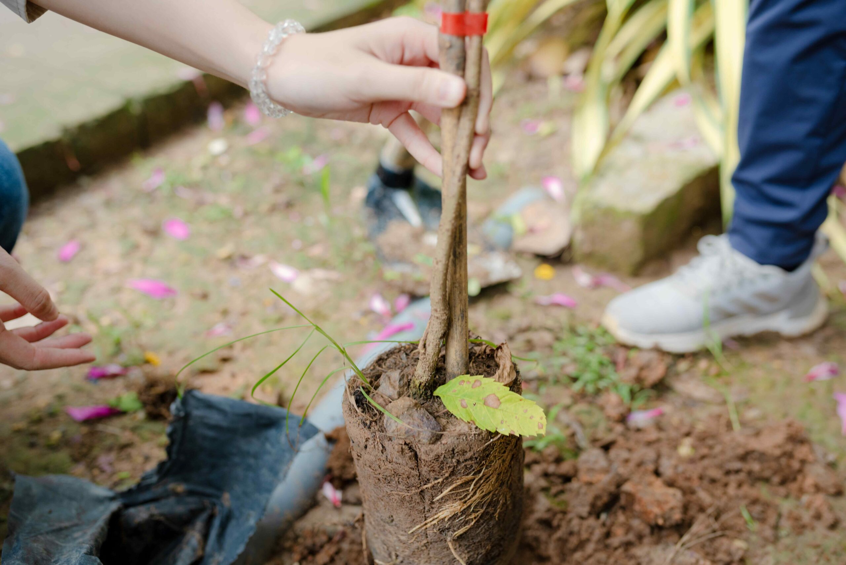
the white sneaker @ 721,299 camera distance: 88.5 cm.
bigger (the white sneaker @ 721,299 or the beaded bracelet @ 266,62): The white sneaker.
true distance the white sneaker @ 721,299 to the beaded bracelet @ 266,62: 61.4 cm.
